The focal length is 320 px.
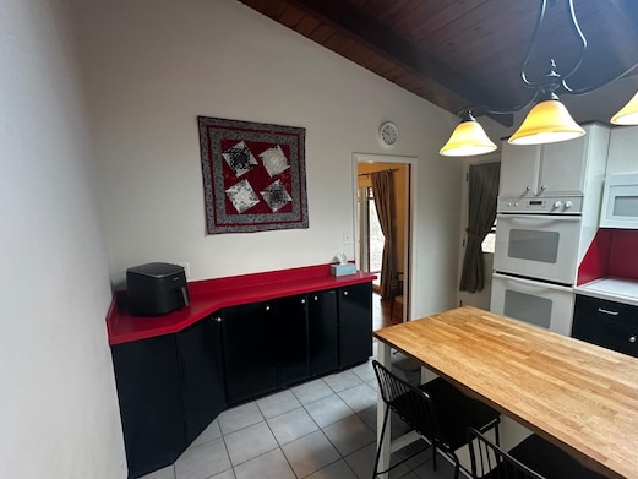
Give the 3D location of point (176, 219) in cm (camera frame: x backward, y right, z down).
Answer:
(-245, -103, -14)

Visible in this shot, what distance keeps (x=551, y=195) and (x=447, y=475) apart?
2140 millimetres

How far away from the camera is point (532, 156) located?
2547 mm

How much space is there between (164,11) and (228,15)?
17.1 inches

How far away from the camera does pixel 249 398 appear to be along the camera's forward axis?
2.52m

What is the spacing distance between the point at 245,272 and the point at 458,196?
2667 millimetres

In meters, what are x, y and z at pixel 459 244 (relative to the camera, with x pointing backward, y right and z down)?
(-3.85, 1.78, 0.07)

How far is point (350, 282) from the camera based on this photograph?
279 centimetres

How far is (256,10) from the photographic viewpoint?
102 inches

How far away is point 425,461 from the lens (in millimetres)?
1822

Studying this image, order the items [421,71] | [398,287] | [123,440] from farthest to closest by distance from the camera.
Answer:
[398,287] > [421,71] > [123,440]

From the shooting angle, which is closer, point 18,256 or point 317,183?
point 18,256

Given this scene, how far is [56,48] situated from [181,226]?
1.21 m

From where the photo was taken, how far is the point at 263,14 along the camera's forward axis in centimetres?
262

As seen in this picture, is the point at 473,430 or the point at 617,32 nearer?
the point at 473,430

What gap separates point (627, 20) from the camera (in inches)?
71.8

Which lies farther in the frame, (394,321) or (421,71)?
(394,321)

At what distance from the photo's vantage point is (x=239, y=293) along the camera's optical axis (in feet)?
8.29

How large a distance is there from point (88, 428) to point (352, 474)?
4.51ft

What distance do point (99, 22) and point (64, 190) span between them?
1.51 meters

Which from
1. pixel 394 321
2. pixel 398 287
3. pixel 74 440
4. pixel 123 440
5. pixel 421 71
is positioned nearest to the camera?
pixel 74 440

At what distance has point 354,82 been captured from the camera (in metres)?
3.04

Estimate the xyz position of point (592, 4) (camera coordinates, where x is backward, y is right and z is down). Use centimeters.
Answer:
(-182, 161, -138)
